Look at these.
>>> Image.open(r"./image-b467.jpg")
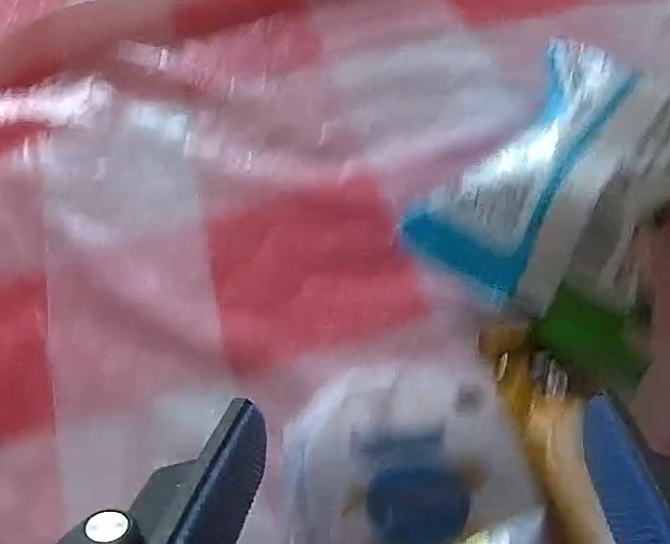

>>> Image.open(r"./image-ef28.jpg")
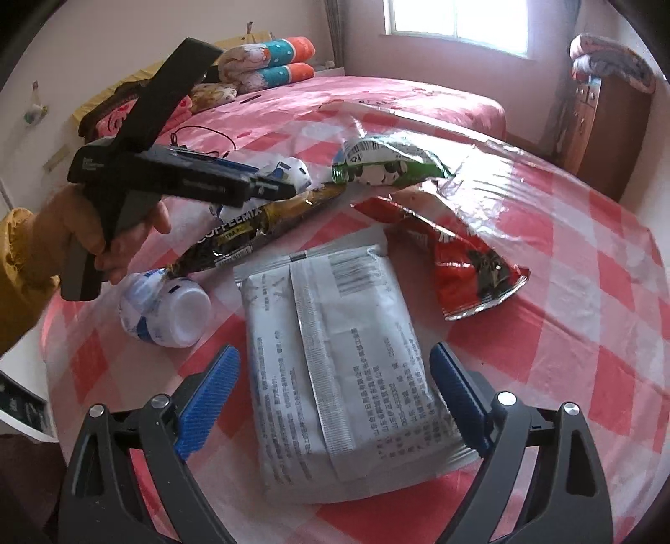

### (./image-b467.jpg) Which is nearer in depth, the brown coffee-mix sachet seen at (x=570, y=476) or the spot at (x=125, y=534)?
the spot at (x=125, y=534)

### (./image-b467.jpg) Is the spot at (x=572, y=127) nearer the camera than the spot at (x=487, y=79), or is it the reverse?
the spot at (x=572, y=127)

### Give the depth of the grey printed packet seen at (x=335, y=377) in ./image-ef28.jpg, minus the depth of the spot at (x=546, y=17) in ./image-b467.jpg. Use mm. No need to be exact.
-116 millimetres

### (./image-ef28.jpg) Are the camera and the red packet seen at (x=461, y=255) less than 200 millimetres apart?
yes

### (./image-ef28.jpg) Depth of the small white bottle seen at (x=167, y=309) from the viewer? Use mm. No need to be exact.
approx. 120 millimetres

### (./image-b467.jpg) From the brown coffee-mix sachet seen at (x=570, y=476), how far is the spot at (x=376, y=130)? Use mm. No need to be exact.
approx. 126 millimetres

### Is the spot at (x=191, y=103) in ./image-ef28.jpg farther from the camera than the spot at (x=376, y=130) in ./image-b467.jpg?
yes

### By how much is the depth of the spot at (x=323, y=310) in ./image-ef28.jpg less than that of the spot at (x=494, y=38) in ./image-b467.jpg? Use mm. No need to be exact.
93 millimetres

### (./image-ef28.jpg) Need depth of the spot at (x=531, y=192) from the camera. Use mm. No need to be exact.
approx. 206 millimetres

